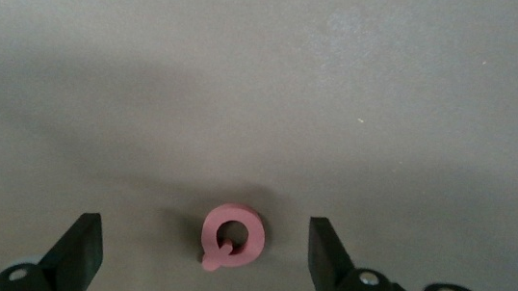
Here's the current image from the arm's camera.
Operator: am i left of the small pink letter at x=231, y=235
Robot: yes
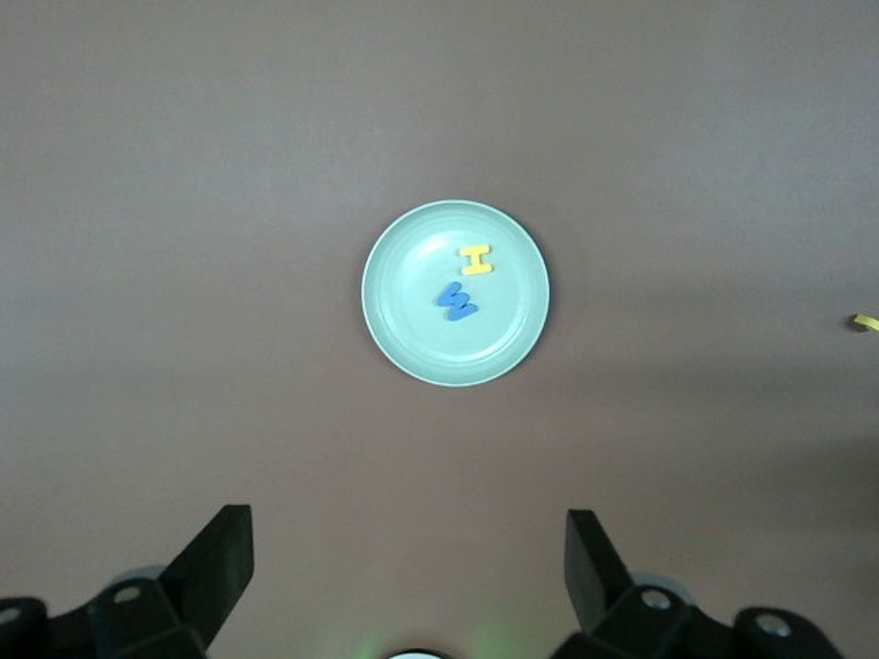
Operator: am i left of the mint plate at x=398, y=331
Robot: no
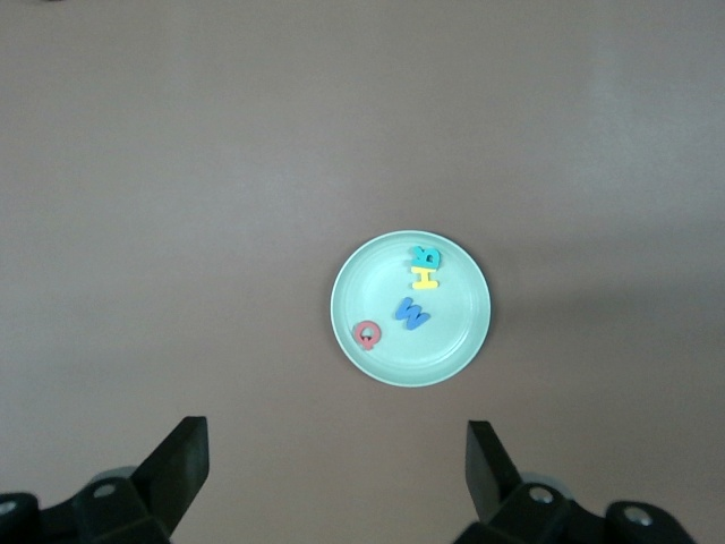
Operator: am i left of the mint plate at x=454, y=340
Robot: yes
